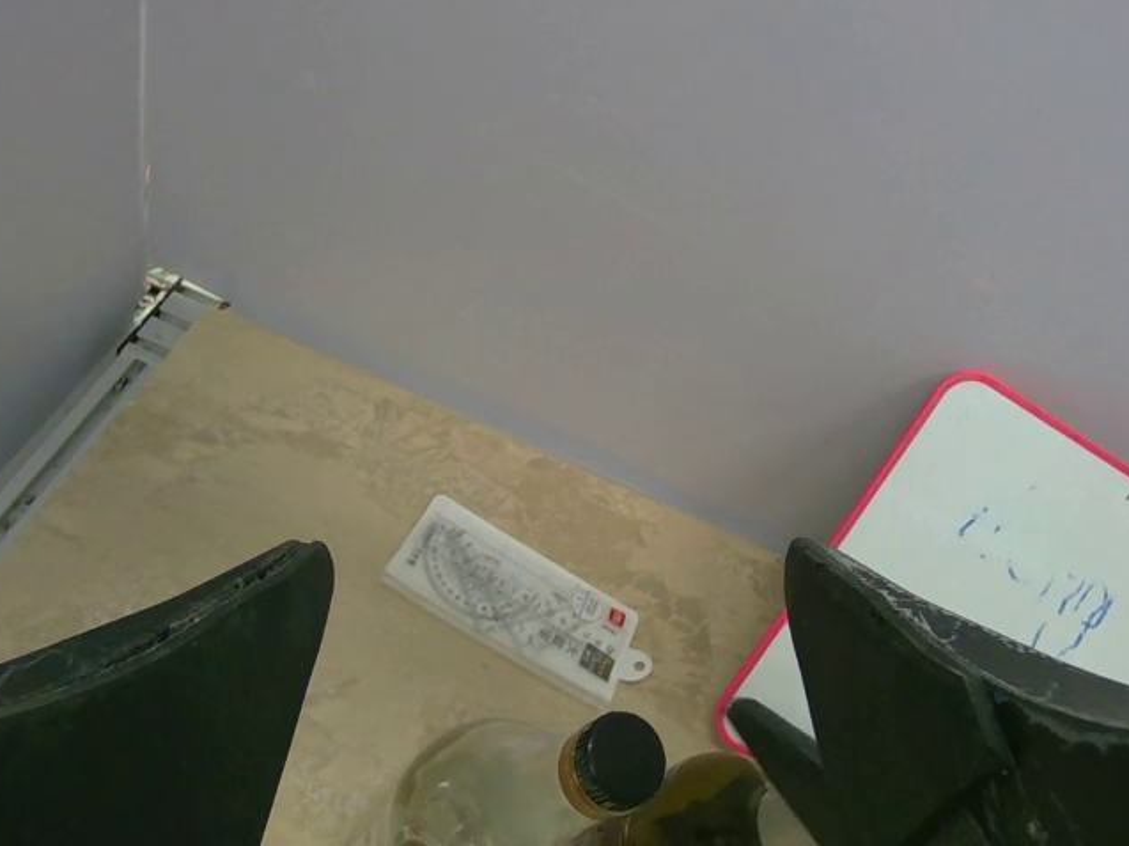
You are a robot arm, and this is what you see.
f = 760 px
the white protractor case at (486, 584) longest visible dimension: 7.6 inches
the white protractor case at (486, 584) span across: 3.0 inches
the whiteboard at (1007, 522) camera depth: 19.3 inches
the white protractor case at (486, 584) depth estimate: 20.8 inches
